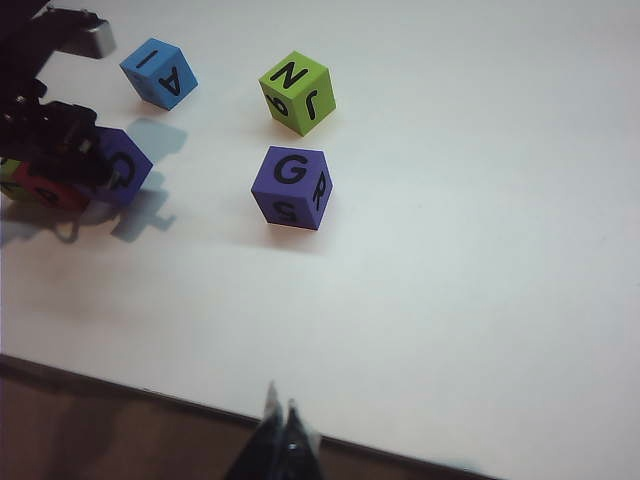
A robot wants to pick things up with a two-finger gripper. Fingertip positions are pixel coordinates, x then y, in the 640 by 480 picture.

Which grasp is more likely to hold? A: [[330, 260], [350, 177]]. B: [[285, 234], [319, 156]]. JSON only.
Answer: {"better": "B", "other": "misses"}

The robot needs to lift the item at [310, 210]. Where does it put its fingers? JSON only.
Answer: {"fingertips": [[245, 212], [333, 216]]}

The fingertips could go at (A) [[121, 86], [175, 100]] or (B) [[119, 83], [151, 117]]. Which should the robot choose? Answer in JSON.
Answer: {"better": "A", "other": "slips"}

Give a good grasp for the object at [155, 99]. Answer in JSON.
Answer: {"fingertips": [[149, 108], [196, 59]]}

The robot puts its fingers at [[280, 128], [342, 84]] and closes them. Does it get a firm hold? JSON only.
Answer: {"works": true}

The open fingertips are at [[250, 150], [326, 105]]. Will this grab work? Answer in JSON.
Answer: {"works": false, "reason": "finger_hits_object"}

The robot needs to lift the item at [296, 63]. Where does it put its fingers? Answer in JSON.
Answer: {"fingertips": [[267, 122], [334, 76]]}

